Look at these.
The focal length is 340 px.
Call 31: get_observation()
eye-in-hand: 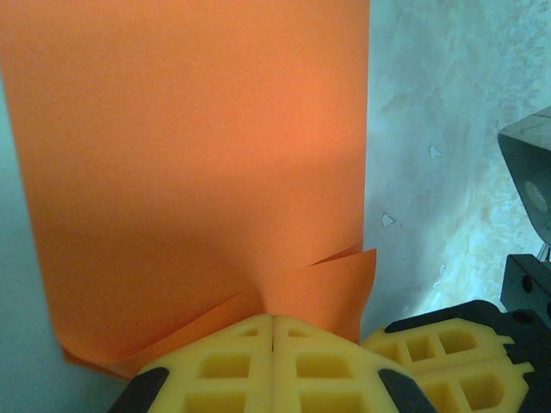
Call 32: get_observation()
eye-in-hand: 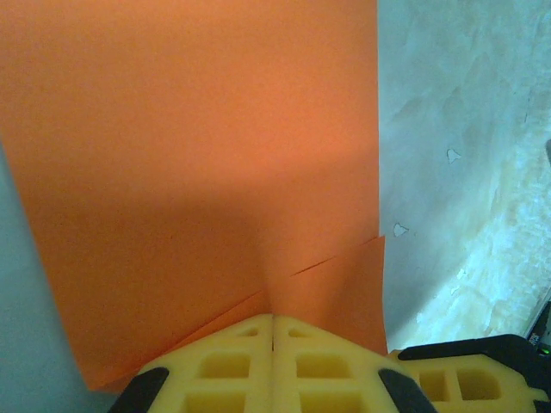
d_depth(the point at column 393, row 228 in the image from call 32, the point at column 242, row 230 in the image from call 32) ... 48 millimeters.
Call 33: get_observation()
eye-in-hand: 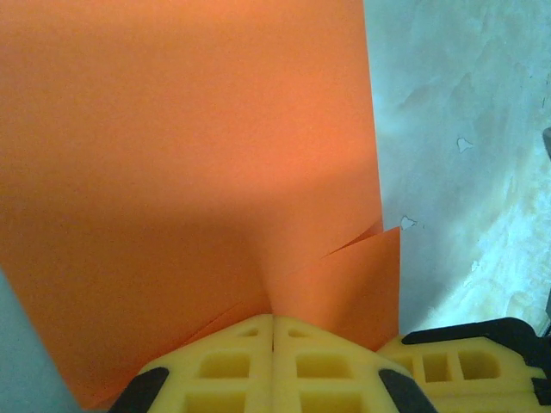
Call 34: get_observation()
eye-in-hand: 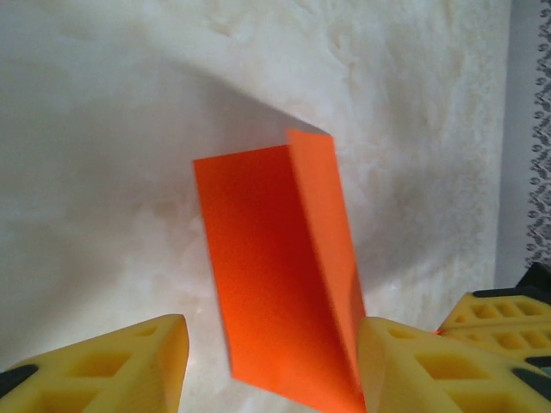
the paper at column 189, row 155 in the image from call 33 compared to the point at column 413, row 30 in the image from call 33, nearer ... The paper at column 189, row 155 in the image from call 33.
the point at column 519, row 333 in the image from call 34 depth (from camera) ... 164 millimeters.
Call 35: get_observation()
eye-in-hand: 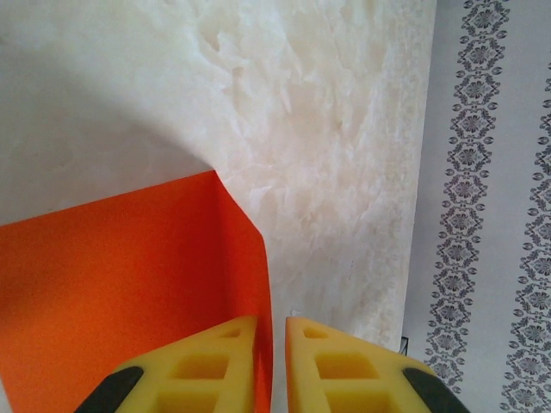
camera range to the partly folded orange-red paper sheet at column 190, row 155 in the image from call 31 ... 73 millimeters.
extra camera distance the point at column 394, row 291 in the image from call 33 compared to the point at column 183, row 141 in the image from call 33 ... 62 millimeters.
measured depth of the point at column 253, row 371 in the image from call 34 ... 146 millimeters.
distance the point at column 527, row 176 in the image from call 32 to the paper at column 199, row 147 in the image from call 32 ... 271 millimeters.
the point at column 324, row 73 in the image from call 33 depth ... 92 millimeters.
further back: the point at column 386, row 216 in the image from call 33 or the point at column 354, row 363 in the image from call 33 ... The point at column 386, row 216 in the image from call 33.
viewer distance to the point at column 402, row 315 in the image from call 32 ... 150 millimeters.
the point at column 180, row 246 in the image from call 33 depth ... 74 millimeters.
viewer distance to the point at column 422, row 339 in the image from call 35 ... 668 millimeters.
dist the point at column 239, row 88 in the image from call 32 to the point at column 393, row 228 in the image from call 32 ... 86 millimeters.
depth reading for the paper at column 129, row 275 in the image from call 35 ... 125 millimeters.
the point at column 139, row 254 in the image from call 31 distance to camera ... 68 millimeters.
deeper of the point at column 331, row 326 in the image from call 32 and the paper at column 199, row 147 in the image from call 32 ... The point at column 331, row 326 in the image from call 32.
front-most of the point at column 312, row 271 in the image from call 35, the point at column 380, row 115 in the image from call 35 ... The point at column 312, row 271 in the image from call 35.
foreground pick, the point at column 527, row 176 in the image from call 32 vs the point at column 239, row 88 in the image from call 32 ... The point at column 239, row 88 in the image from call 32.
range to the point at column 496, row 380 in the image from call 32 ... 95 millimeters.
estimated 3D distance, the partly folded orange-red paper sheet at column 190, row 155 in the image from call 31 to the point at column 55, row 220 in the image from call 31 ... 28 millimeters.
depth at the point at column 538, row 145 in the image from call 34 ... 598 millimeters.
